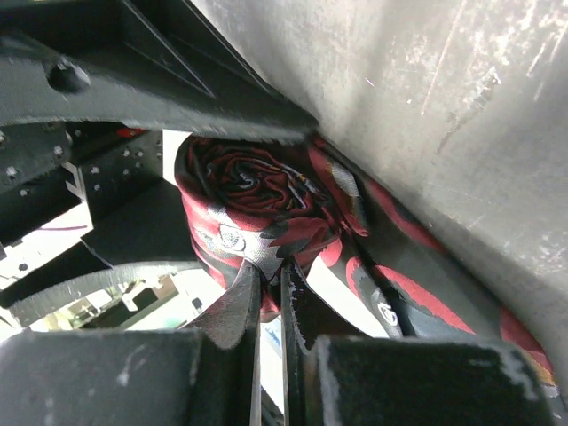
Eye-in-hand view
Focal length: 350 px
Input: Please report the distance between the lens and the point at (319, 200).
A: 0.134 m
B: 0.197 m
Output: A
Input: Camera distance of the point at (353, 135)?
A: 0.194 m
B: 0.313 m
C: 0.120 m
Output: C
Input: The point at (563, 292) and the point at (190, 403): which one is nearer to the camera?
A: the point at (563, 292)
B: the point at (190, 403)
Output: B
